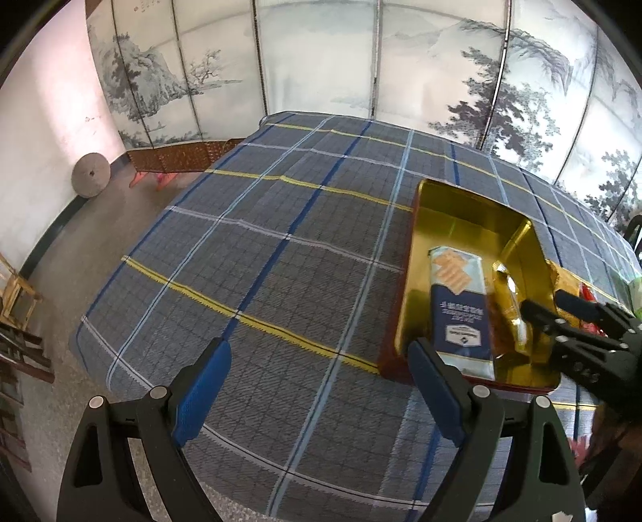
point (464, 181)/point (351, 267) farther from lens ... Point (464, 181)
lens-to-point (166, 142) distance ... 1267 mm
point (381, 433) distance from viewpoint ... 161 mm
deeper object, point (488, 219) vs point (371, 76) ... Point (371, 76)
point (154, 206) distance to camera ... 1417 mm
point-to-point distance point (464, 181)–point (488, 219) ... 131 mm
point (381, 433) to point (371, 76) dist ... 1111 mm
